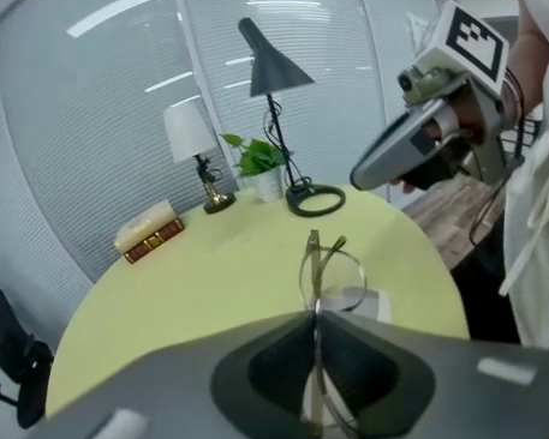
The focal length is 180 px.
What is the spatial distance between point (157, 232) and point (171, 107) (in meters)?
0.401

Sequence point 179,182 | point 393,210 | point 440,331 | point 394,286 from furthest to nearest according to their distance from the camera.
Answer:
point 179,182 → point 393,210 → point 394,286 → point 440,331

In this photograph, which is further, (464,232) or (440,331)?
(464,232)

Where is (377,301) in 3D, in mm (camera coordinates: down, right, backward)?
(100, 120, -182)

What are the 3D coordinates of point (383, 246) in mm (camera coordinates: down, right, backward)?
(46, 179, -262)

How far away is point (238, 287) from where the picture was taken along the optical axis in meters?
0.304

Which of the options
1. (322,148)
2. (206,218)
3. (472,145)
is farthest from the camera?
(322,148)

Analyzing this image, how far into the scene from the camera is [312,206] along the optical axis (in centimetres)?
45.7

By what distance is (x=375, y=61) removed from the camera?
2.833 feet

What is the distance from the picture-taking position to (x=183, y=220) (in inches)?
28.45

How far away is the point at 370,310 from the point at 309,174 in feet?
3.140

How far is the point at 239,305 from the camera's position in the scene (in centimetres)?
26.9

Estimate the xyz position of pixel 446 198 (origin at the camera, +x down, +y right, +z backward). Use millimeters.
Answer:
(-211, 1637, -1261)

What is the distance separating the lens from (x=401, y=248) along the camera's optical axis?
0.242 m

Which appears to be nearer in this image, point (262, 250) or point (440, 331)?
point (440, 331)

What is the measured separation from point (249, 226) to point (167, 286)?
0.792ft

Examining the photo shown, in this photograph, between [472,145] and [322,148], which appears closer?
[472,145]

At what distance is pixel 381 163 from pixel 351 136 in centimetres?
111.4

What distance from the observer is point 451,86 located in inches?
3.02

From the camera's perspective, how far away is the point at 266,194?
564mm

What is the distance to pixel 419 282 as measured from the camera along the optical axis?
0.600 feet

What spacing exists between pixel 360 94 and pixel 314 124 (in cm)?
41.8

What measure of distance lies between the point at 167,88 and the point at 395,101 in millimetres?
1477
